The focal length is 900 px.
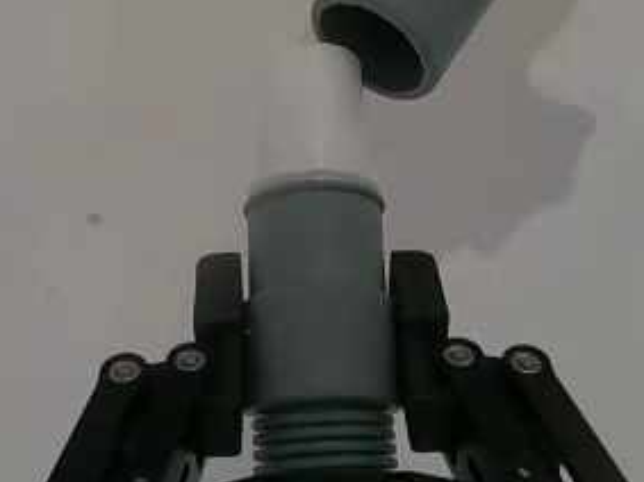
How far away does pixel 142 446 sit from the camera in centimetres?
12.9

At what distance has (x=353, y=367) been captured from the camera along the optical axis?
0.142m

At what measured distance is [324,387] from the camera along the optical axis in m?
0.141

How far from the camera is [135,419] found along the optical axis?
0.137 metres

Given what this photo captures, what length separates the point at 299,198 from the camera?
152 millimetres

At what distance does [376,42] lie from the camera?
0.164 m

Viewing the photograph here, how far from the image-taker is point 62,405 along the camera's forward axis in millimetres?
287

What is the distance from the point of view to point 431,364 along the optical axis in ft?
0.477

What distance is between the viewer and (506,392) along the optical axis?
0.462 ft
